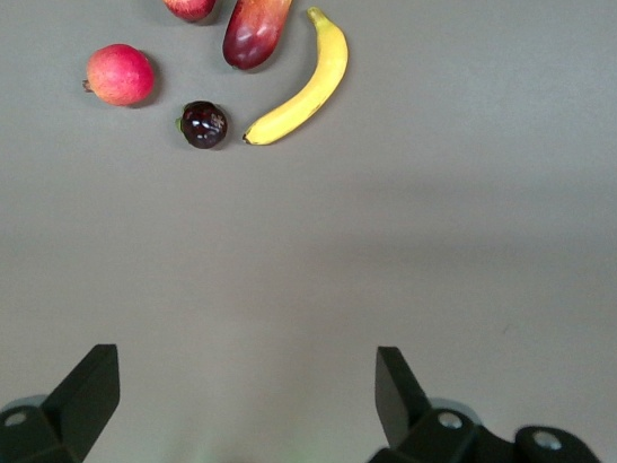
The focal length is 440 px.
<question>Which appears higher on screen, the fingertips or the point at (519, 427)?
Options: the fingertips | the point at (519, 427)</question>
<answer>the fingertips</answer>
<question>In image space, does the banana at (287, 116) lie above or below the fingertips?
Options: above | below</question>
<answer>above</answer>
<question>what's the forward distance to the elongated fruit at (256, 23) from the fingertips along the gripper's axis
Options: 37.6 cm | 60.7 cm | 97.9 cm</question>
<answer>37.6 cm</answer>
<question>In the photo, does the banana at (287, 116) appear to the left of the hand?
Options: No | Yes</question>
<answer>No</answer>
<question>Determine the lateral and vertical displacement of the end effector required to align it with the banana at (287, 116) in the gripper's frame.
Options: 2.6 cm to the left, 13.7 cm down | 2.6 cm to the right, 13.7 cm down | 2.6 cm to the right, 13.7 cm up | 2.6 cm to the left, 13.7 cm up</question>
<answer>2.6 cm to the right, 13.7 cm up</answer>
